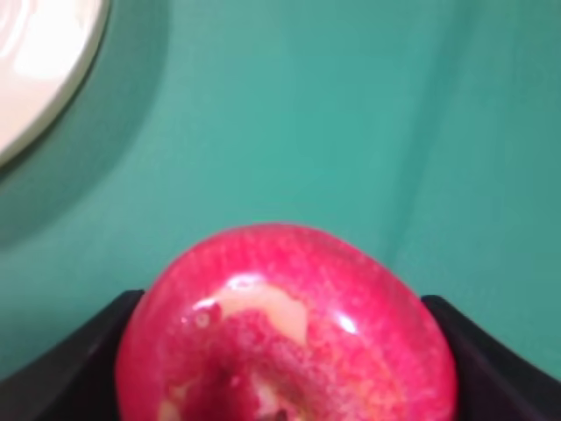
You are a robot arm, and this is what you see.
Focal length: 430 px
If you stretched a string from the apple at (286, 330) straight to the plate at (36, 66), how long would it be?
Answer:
14.5 centimeters.
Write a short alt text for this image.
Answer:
Gripper at a shiny red object over green
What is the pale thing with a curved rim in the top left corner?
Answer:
A white plate or dish
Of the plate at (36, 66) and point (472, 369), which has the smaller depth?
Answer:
Point (472, 369).
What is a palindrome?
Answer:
A palindrome is a word or phrase that reads the same forwards and backwards.
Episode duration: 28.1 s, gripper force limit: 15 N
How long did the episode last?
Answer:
28.1 s
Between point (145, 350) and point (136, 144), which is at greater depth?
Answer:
Point (136, 144).
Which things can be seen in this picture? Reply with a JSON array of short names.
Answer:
["shiny red round object", "white round-edged dish", "green surface", "dark gripper fingers"]
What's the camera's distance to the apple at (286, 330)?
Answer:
7.9 centimeters.
